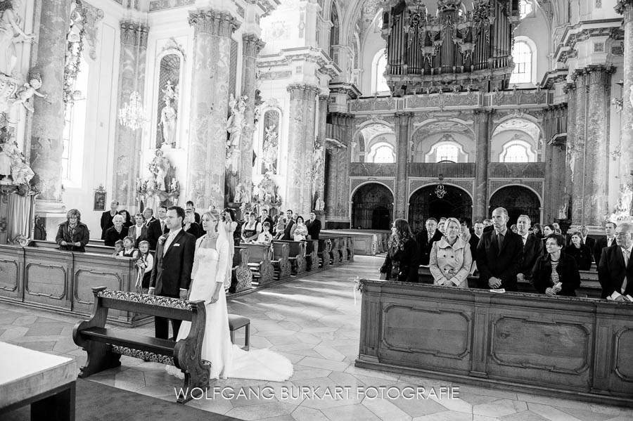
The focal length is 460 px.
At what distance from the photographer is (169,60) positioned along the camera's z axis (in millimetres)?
13750

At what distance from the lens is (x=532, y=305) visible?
15.2 feet

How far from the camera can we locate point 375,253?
805 inches

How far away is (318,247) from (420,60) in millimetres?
15475

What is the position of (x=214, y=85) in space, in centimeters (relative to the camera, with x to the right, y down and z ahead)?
(-277, -339, 1253)

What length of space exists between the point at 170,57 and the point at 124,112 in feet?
8.20

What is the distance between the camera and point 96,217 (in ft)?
43.0

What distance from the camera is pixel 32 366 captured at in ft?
7.22

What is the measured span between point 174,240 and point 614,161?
1555cm

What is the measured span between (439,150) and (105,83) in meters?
24.2

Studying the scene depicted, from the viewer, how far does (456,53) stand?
25.1m

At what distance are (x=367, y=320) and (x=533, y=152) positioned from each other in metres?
30.1

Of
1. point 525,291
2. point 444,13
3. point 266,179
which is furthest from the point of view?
point 444,13

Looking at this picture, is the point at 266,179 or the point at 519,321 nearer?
the point at 519,321

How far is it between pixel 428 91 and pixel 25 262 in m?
22.0

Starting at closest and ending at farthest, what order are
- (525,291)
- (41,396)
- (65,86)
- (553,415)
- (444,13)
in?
1. (41,396)
2. (553,415)
3. (525,291)
4. (65,86)
5. (444,13)

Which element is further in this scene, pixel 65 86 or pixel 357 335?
pixel 65 86

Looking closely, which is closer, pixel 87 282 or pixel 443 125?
pixel 87 282

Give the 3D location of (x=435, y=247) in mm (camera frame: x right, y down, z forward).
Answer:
(1455, 446, 5645)

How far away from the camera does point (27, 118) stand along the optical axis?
33.2 feet

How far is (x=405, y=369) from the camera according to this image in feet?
16.5

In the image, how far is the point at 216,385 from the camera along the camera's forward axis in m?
4.54

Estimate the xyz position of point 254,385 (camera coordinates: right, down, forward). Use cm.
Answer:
(-61, 175, 462)
